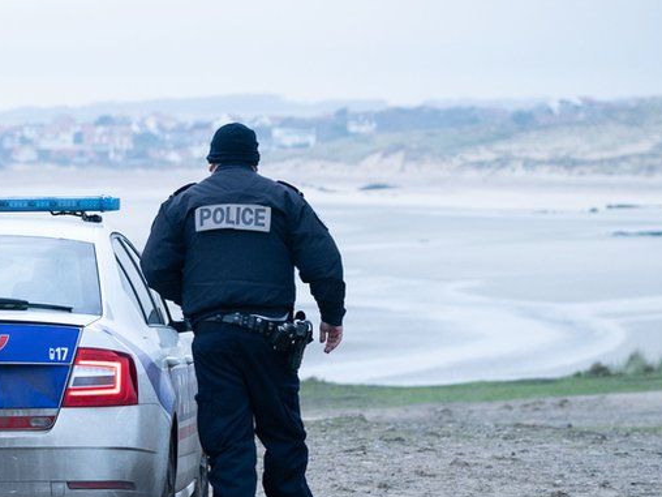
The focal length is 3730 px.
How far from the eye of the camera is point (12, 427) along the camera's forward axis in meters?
14.5

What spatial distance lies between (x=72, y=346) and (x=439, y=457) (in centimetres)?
1293

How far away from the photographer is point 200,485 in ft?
62.9

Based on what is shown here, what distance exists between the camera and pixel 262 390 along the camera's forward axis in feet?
53.6

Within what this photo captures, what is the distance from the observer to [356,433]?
32.2 m

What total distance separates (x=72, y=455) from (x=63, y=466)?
6 cm

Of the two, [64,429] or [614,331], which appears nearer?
[64,429]

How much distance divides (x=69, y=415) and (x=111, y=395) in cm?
24

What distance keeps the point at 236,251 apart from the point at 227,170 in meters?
0.55

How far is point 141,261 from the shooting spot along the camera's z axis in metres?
16.5

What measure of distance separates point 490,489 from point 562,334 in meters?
50.7

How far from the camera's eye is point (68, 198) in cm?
1756

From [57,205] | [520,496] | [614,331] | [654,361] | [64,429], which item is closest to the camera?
[64,429]

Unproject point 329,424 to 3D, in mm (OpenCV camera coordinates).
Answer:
(-18, 1631, 34626)

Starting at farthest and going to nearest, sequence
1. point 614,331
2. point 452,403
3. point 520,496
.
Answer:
point 614,331
point 452,403
point 520,496

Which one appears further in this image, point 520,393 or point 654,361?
point 654,361

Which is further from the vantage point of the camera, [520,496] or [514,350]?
[514,350]

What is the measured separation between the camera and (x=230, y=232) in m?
16.4

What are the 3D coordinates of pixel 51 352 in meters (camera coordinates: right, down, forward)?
(-1.10, 0.41, 14.64)

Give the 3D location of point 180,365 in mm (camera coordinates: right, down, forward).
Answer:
(-691, 538, 17128)

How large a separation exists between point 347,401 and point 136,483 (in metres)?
33.7

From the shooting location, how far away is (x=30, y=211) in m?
18.2

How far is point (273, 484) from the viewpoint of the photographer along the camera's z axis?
16.9 metres
